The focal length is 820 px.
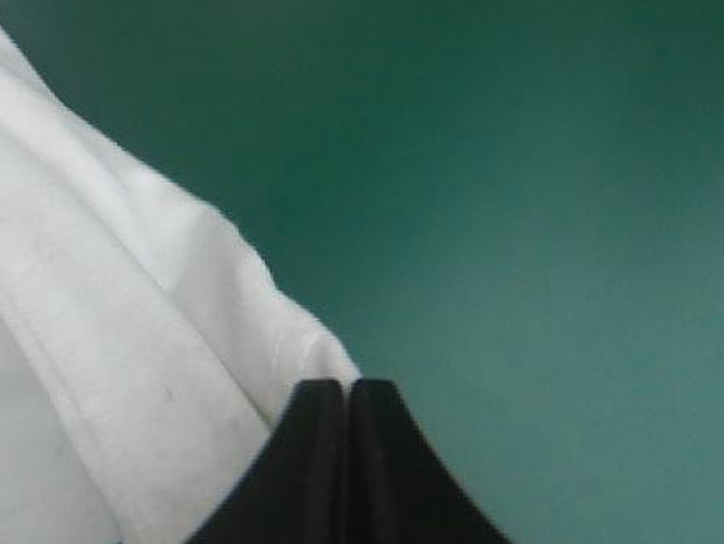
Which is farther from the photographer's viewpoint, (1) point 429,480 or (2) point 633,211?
(2) point 633,211

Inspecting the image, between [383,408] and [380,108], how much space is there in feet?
0.933

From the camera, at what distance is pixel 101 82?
381mm

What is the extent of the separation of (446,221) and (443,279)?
0.087 feet

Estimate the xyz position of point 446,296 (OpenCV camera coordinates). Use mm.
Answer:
(36, 10, 356)

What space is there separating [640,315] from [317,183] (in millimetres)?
151

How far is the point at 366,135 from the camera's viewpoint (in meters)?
0.376

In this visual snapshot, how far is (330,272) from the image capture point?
35.9 cm

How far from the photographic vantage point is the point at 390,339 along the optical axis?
1.153ft

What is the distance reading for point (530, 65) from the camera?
38.3cm

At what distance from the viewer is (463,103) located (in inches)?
14.92

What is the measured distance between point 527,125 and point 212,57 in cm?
15.2

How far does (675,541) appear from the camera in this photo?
0.333 metres

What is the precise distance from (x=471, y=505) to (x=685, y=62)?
1.144 feet

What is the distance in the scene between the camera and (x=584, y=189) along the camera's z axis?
0.368 metres

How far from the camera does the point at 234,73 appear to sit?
0.383 metres

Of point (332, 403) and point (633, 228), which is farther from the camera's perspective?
point (633, 228)

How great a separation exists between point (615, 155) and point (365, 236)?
0.119 meters

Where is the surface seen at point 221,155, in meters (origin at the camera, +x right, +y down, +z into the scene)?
(-0.065, -0.054, 0.372)

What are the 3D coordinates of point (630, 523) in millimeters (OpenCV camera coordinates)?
(105, 98, 334)
